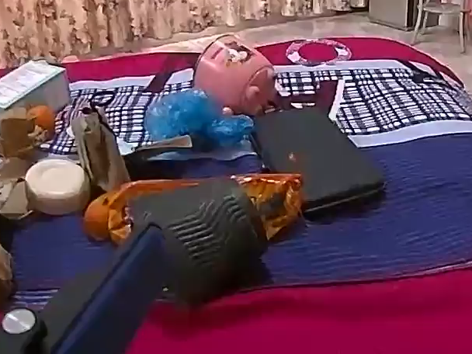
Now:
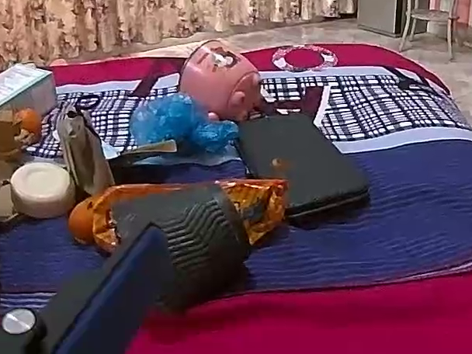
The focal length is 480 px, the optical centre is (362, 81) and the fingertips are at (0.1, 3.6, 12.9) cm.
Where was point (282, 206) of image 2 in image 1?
[299, 201]
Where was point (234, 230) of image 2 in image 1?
[251, 225]
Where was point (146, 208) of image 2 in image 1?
[162, 204]
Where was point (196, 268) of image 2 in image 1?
[212, 264]
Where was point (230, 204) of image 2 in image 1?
[247, 199]
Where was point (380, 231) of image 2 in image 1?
[396, 225]
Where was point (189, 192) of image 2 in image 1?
[205, 187]
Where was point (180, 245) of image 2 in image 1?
[197, 240]
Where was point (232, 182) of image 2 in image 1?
[248, 177]
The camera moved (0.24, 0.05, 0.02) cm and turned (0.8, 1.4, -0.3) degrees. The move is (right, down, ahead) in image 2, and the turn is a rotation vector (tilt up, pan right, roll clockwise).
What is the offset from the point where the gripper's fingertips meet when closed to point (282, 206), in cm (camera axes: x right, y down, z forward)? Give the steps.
Match in image 1: (299, 201)
Lens distortion: small
Without the rotation = (299, 201) rotated by (-0.8, -1.4, 0.3) degrees = (286, 208)
Shift in x = 286 − 282 = 4 px, too small to triangulate
Depth ≈ 32.7 cm
Right of the camera ≈ -5.6 cm
Down from the camera ≈ 8.8 cm
From the fingertips = (right, down, depth) − fingertips = (-5.6, 8.8, 32.7) − (0.1, 3.6, 12.9) = (-5.7, 5.2, 19.8) cm
Between the fingers? no
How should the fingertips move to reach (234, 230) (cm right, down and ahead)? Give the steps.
Match in image 1: (251, 225)
Lens distortion: too large to triangulate
Depth ≈ 27.2 cm
Right of the camera ≈ -7.7 cm
Down from the camera ≈ 9.0 cm
From the fingertips = (right, down, depth) − fingertips = (-7.7, 9.0, 27.2) − (0.1, 3.6, 12.9) = (-7.8, 5.4, 14.3) cm
Between the fingers? no
